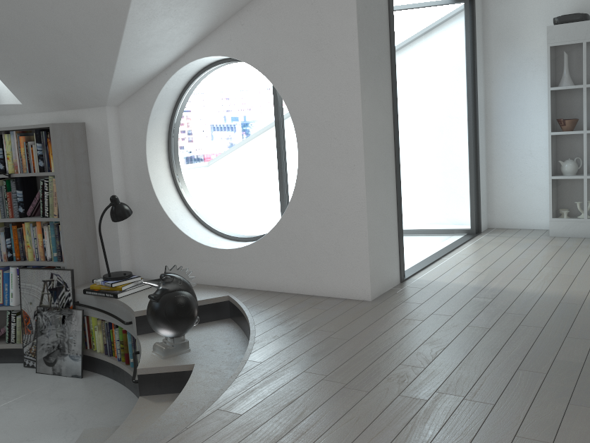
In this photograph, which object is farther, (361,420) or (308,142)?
(308,142)

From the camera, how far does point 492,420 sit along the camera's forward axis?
2489 mm

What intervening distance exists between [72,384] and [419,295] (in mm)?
2800

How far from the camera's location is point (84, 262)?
17.4 feet

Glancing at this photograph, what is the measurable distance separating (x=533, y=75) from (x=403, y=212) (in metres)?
22.0

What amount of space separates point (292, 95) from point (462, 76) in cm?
2467

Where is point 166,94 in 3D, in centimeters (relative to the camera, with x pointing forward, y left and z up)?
(504, 104, 103)

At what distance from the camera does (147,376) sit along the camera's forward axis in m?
3.76

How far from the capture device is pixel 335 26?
13.3 feet

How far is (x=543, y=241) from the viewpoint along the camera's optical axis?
588cm

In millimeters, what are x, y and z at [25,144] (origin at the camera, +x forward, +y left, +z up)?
(5144, 2243, 636)

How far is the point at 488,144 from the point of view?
6647mm

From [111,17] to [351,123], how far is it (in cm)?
167

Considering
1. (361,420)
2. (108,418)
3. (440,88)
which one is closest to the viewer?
(361,420)

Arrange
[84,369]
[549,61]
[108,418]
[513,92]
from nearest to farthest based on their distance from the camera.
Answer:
[108,418] → [84,369] → [549,61] → [513,92]

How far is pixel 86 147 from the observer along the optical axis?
17.4 ft

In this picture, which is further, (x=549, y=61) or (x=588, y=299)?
(x=549, y=61)

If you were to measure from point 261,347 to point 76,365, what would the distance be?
2.29m

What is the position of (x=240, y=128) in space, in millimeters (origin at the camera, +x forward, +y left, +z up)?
(34886, 3086, 5202)

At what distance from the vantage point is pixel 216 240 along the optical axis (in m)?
5.07

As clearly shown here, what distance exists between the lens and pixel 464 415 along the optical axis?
2.54 meters

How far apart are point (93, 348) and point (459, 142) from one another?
24535 mm

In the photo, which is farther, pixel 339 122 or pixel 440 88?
pixel 440 88
